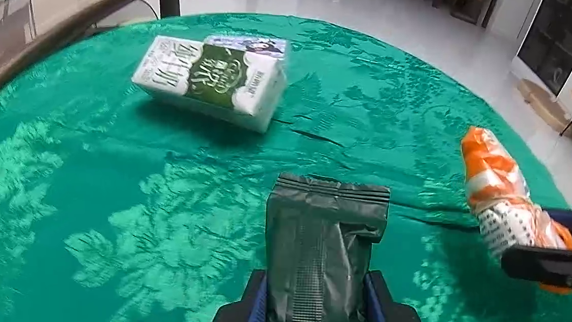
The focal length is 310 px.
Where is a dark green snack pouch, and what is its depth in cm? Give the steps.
Location: (323, 255)
Opposite edges: (266, 262), (366, 273)
Size in pixels = √((366 - 266)² + (273 - 262)²) = 101 px
True size ≈ 3.8 cm
Distance = focal length × true size / size in pixels = 310 × 3.8 / 101 = 11.7 cm
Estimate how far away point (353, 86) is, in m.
0.309
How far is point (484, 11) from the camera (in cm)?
310.6
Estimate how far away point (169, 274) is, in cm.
14.9
